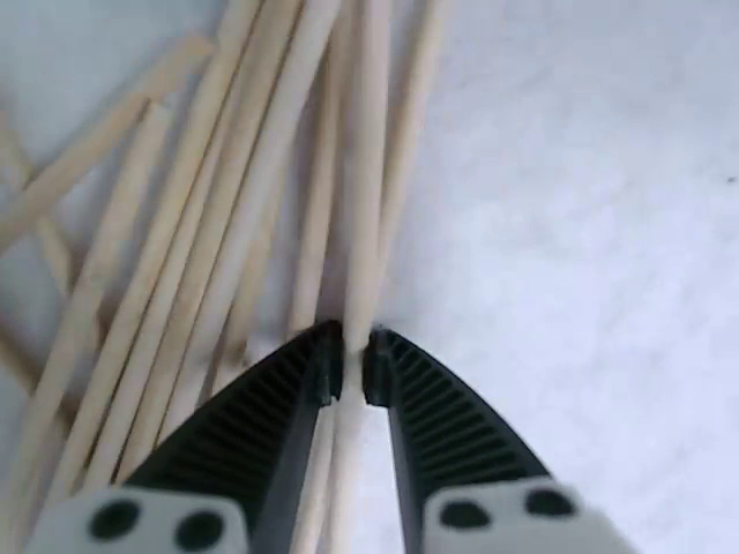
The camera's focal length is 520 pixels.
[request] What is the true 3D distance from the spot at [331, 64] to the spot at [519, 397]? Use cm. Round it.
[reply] Somewhere around 9 centimeters.
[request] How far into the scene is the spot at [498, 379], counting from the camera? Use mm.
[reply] It's about 131 millimeters away.
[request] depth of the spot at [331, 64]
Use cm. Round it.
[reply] It's roughly 11 centimeters from the lens.
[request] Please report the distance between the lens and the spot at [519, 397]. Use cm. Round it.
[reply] The camera is 13 centimeters from the spot at [519, 397].
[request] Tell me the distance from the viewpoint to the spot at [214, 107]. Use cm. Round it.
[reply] It's about 12 centimeters away.
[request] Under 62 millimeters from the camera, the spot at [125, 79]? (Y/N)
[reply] N
